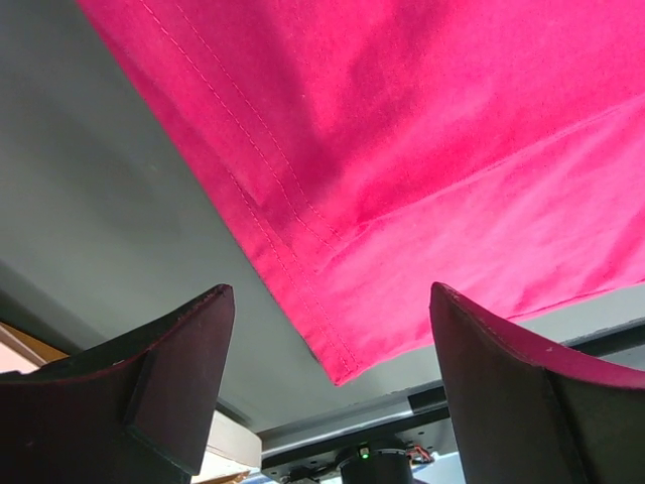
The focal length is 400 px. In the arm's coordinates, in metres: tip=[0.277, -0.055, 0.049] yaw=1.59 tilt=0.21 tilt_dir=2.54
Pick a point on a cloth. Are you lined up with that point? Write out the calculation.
Cloth: at (384, 148)
Spot straight below the gripper: (321, 236)
Offset right in the image ≈ 0.025 m
Offset up in the image ≈ 0.042 m
Image right, in the arm's axes = (cos(yaw), sin(yaw)) = (cos(1.59), sin(1.59)) = (-0.019, 1.000)
Image up, in the arm's axes = (-sin(yaw), cos(yaw)) = (-1.000, -0.019)
Move = offset right × image right + offset up × image up = 0.025 × (-0.019, 1.000) + 0.042 × (-1.000, -0.019) = (-0.042, 0.024) m
New position = tip + move = (0.277, -0.055) + (-0.042, 0.024) = (0.235, -0.031) m
Distance to move = √((-0.042)² + 0.024²) = 0.048 m
Lined up (within 0.02 m)? 0.048 ≥ 0.02, so no
